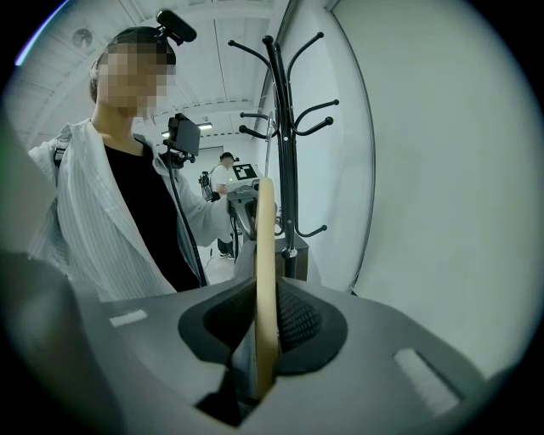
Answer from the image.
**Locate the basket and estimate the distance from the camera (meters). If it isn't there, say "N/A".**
N/A

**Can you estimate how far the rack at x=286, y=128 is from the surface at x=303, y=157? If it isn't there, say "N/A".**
About 0.76 m.

